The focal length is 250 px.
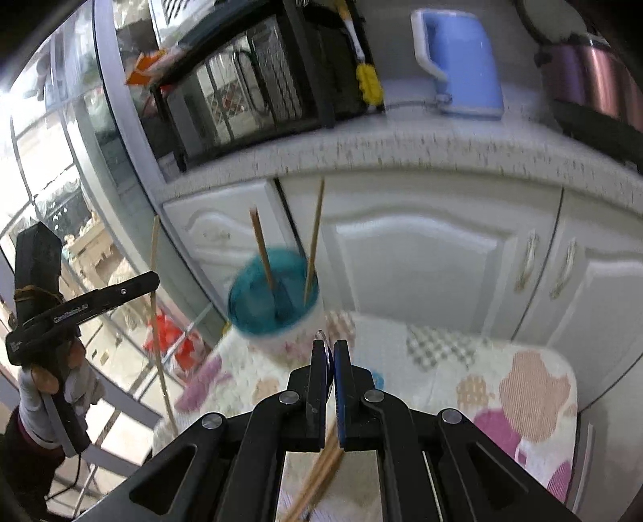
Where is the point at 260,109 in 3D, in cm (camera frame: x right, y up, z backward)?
(-12.5, 34.4, -38.6)

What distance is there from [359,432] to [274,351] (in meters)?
0.223

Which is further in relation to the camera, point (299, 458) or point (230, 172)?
point (230, 172)

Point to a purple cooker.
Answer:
[595, 80]

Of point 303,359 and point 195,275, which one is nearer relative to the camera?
point 303,359

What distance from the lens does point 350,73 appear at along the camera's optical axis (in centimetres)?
41.9

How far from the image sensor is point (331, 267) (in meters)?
0.488

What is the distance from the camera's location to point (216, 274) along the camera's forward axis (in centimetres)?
73.9

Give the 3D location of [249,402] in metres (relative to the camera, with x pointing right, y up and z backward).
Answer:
(-0.107, -0.169, -0.315)

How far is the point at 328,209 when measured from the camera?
39.2 centimetres

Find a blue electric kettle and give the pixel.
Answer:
[462, 60]

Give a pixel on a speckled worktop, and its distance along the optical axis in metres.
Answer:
[402,145], 0.247 metres

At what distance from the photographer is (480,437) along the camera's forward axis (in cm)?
5.2

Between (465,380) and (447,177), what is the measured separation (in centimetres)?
25.8

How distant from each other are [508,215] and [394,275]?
0.734 ft

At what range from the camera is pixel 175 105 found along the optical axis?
448 mm

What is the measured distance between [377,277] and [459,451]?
408 millimetres

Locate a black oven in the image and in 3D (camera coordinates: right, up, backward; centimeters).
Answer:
(249, 88), at (-14.6, 38.4, -35.6)

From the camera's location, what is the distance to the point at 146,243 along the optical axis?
2.065 ft

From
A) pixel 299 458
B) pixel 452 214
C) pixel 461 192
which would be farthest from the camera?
pixel 452 214

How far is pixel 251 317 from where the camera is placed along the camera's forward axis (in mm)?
309
